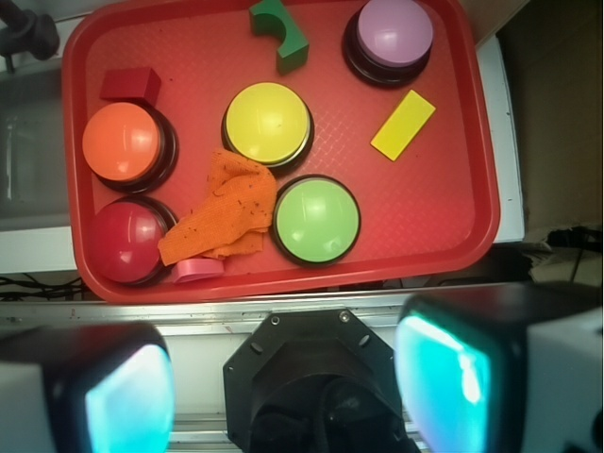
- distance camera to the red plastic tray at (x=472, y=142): 0.301 meters.
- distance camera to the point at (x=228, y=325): 0.285 meters.
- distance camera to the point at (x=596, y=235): 0.248 meters.
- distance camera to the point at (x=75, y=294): 0.304 meters.
